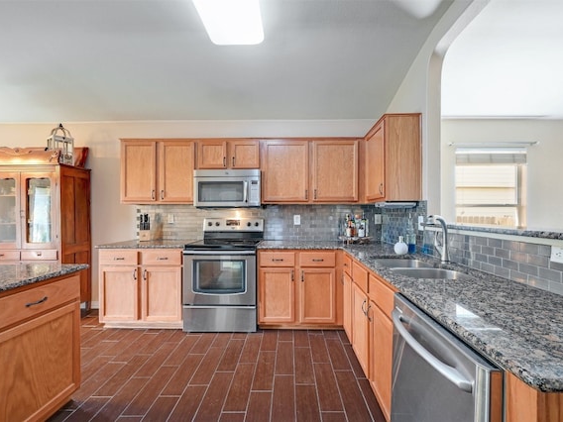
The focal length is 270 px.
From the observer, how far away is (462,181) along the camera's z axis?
11.8ft

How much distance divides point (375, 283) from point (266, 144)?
2.10 metres

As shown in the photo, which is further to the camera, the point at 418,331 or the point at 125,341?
the point at 125,341

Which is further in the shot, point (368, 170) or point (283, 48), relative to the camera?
point (368, 170)

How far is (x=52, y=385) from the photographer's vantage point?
1566mm

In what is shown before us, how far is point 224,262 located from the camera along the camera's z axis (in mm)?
2804

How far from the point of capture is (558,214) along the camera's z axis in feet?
11.5

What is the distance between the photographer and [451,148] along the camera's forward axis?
3.55 meters

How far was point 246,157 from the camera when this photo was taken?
125 inches

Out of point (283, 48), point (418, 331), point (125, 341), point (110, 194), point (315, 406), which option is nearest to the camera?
point (418, 331)

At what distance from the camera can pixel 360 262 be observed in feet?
6.51

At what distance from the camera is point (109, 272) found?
115 inches

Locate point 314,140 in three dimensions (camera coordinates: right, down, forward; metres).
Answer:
(0.39, -0.84, 3.12)

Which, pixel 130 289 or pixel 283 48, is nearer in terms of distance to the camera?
pixel 283 48

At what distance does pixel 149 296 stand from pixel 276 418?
191cm

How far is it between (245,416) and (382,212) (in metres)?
2.55

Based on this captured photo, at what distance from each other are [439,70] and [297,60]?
1184 mm

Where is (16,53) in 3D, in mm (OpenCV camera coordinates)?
(-2306, -1370, 2400)

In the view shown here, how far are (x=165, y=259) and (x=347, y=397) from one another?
2.15 metres

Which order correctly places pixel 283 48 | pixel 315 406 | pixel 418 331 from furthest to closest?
1. pixel 283 48
2. pixel 315 406
3. pixel 418 331

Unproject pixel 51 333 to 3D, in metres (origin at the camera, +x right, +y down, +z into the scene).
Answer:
(-1.30, 0.69, 1.55)

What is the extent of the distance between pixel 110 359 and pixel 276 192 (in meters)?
2.21

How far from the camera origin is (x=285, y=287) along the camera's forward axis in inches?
110
